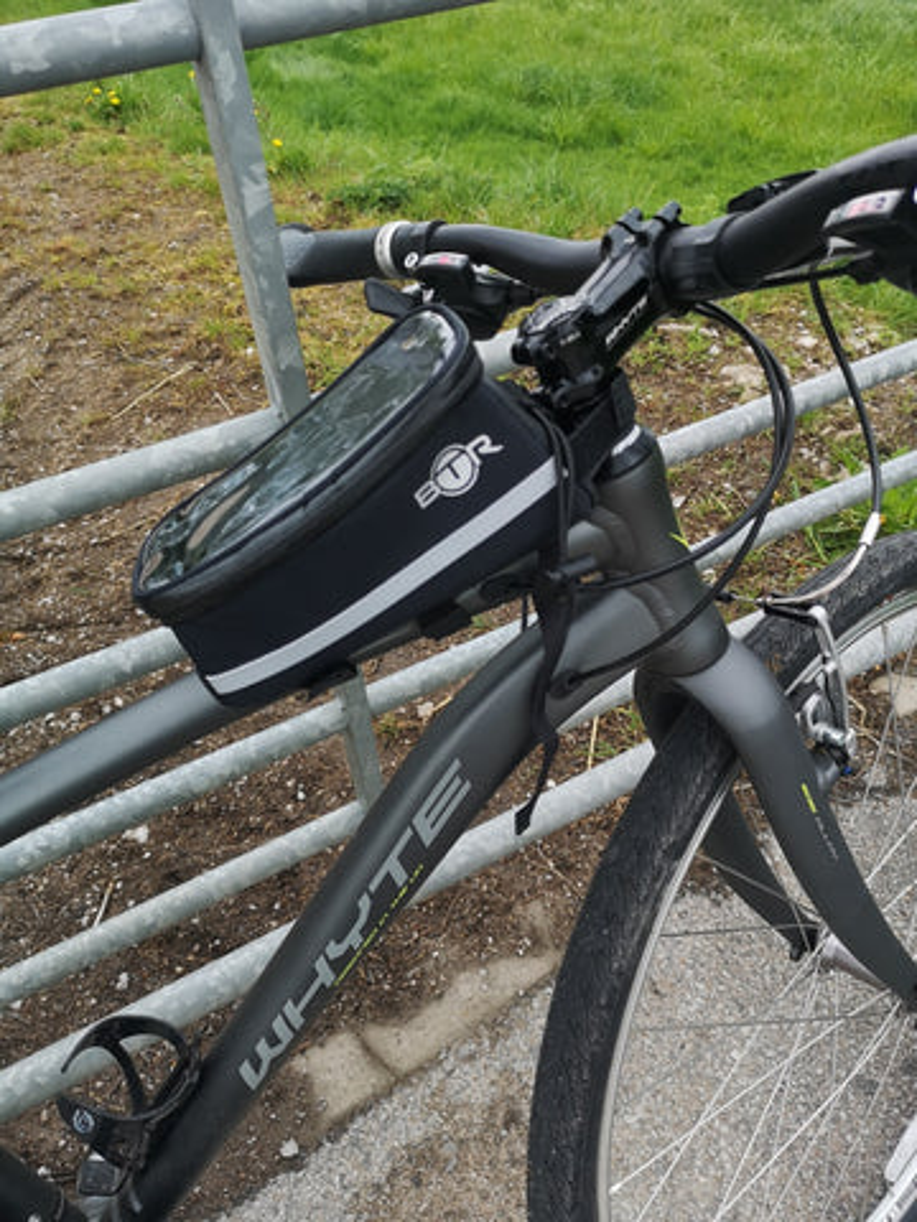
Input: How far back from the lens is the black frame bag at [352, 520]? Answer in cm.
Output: 71.6 centimetres
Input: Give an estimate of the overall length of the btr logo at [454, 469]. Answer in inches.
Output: 1.6 inches
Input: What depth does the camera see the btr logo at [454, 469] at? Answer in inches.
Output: 28.2 inches
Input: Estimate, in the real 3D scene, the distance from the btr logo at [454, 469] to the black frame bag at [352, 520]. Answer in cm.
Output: 4.8 centimetres
